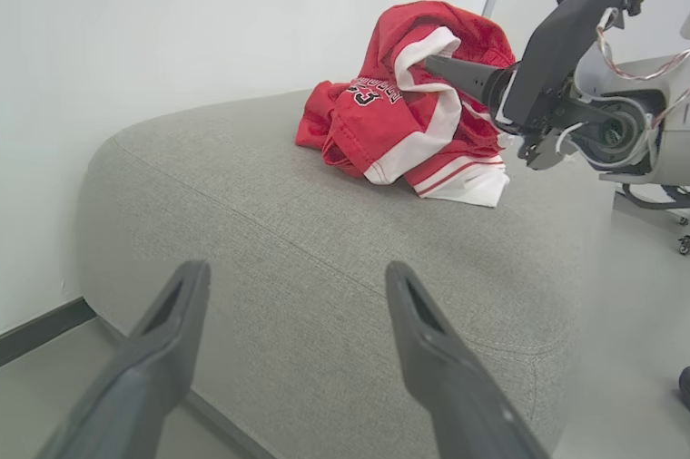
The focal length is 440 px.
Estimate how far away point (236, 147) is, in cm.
47.7
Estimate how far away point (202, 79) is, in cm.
66.6
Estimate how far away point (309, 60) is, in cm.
83.3
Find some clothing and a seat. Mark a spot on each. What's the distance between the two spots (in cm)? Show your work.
Clothing: at (409, 112), depth: about 42.1 cm
Seat: at (300, 211), depth: about 40.9 cm
Offset across the image: about 14.2 cm
Depth offset = 42.1 - 40.9 = 1.2 cm
Distance = sqrt(offset across the image^2 + depth offset^2) = sqrt(14.2^2 + 1.2^2) = 14.3 cm
